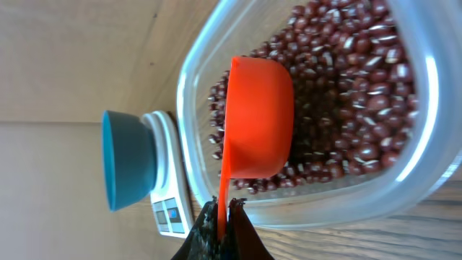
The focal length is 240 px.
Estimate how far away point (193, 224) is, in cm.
34.4
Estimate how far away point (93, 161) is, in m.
1.064
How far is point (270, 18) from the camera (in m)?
0.131
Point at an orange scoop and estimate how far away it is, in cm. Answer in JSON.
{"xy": [258, 119], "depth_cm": 9.6}
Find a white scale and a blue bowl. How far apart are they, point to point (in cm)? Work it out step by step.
White scale: pixel (169, 193), depth ≈ 37.4 cm
Blue bowl: pixel (128, 150), depth ≈ 32.9 cm
Gap across the image ≈ 8.6 cm
Depth gap = 37.4 − 32.9 = 4.5 cm
Distance = √(gap across the image² + depth gap²) = √(8.6² + 4.5²) = 9.7 cm
